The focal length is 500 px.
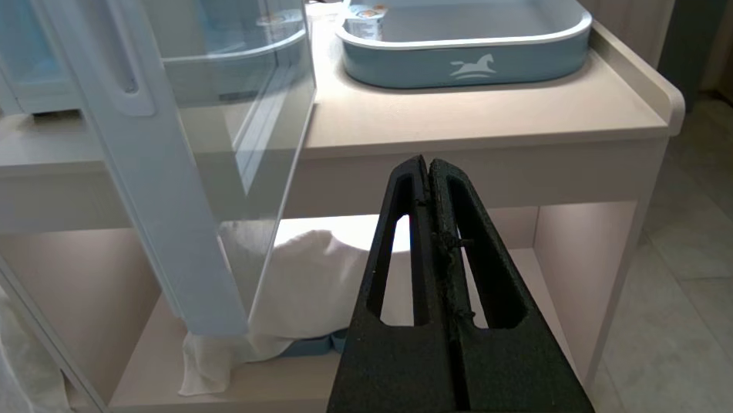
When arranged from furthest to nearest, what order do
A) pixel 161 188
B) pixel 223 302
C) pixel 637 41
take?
pixel 637 41, pixel 223 302, pixel 161 188

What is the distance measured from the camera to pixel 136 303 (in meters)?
0.977

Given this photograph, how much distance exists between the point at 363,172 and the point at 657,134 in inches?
12.63

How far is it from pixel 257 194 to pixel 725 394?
1371 millimetres

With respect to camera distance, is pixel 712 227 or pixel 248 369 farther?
pixel 712 227

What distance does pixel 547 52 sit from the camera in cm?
60.4

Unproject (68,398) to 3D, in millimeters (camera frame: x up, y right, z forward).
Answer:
(-334, -518, 887)

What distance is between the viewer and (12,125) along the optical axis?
0.634 metres

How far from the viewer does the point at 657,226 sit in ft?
5.241

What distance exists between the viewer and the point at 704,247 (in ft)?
4.995

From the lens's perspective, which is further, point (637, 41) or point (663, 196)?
point (663, 196)

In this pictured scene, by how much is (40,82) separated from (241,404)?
579mm

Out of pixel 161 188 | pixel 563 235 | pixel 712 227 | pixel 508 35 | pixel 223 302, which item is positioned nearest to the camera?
pixel 161 188

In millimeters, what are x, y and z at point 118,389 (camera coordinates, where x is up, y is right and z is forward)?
(-324, -439, 902)

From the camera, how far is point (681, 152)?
73.00 inches

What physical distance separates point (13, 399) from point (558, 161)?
0.960 m

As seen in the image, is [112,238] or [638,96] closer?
[638,96]

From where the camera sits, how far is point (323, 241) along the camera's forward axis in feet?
2.616

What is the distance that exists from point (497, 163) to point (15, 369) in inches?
34.08

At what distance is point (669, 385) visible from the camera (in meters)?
1.224

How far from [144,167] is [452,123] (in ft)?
1.236

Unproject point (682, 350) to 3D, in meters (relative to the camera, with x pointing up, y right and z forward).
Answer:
(-0.383, 0.839, 1.288)

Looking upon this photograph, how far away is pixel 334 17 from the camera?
873mm
